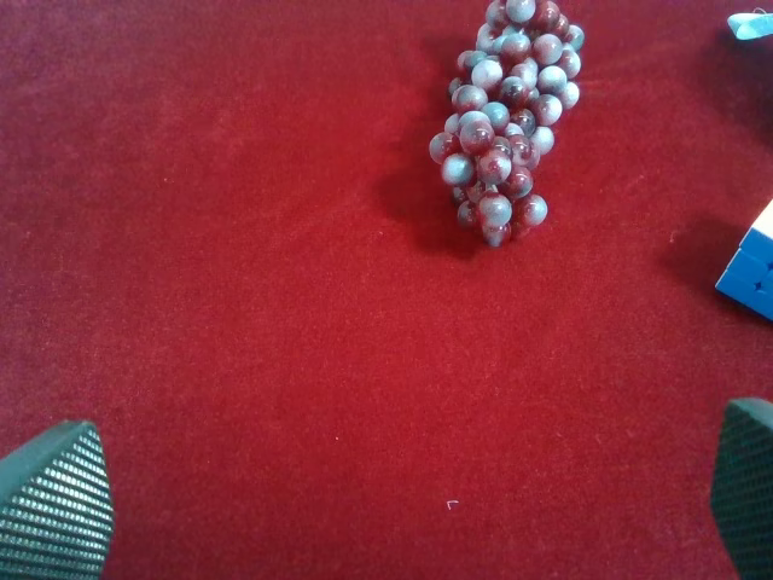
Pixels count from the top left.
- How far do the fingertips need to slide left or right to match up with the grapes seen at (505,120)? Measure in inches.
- Right by 2.5 inches
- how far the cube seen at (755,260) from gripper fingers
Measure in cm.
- 32.8 centimeters
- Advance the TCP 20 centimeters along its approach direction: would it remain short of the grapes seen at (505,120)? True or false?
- True
